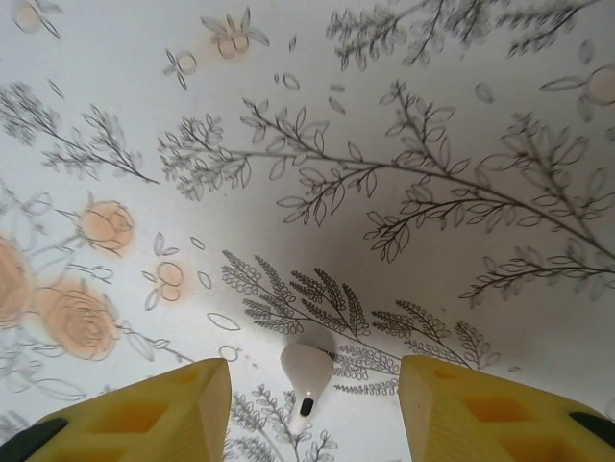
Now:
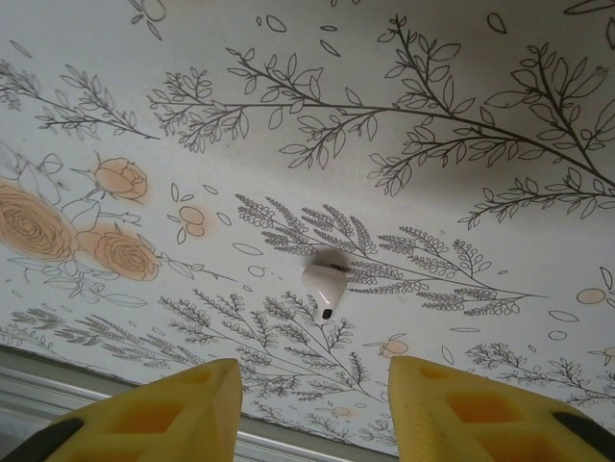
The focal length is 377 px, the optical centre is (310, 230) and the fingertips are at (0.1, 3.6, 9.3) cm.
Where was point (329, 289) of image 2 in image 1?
[311, 376]
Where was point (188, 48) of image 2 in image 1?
[209, 98]
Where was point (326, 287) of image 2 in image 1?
[308, 372]
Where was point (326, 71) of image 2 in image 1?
[331, 126]
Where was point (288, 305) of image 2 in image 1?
[259, 407]
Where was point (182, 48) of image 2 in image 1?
[203, 98]
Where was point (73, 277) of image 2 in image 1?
[7, 351]
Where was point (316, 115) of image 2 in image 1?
[318, 167]
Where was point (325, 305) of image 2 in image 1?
[305, 395]
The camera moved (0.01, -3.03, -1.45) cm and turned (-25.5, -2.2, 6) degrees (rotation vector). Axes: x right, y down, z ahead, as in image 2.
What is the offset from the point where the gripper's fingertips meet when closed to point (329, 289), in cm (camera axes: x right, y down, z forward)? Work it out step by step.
Same point in image 1: (311, 376)
Lens distortion: small
Corrected for the turn = (311, 376) rotated by (25.5, 2.2, -6) degrees = (331, 200)
Parallax in y = 200 − 289 = -89 px
Pixels from centre = 200 − 230 = -30 px
Depth = (focal length × move down − pixels from centre × move ahead) ÷ parallax = (377 × (-3.03) − (-30) × (-1.45)) ÷ (-89) = (-1142.31 − 43.5) ÷ (-89) = -1185.81 ÷ (-89) = 13.3 cm
Right of the camera = (x − centre x) × depth ÷ focal length = (329 − 310) × 13.3 ÷ 377 = 0.7 cm
Down from the camera = (y − centre y) × depth ÷ focal length = (289 − 230) × 13.3 ÷ 377 = 2.1 cm
From the fingertips = (right, down, depth) − fingertips = (0.7, 2.1, 13.3) − (0.1, 3.6, 9.3) = (0.6, -1.5, 4.0) cm
Would the fingertips close on that exact spot? no
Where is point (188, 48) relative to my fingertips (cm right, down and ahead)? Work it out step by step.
Same point in image 1: (209, 98)
Lens distortion: small
Corrected for the turn = (209, 98) rotated by (25.5, 2.2, -6) degrees = (167, -124)
Parallax in y = -124 − 48 = -172 px
Pixels from centre = -124 − 230 = -354 px
Depth = (focal length × move down − pixels from centre × move ahead) ÷ parallax = (377 × (-3.03) − (-354) × (-1.45)) ÷ (-172) = (-1142.31 − 513.3) ÷ (-172) = -1655.61 ÷ (-172) = 9.6 cm
Right of the camera = (x − centre x) × depth ÷ focal length = (188 − 310) × 9.6 ÷ 377 = -3.1 cm
Down from the camera = (y − centre y) × depth ÷ focal length = (48 − 230) × 9.6 ÷ 377 = -4.6 cm
From the fingertips = (right, down, depth) − fingertips = (-3.1, -4.6, 9.6) − (0.1, 3.6, 9.3) = (-3.2, -8.2, 0.3) cm
Would the fingertips close on that exact spot? no
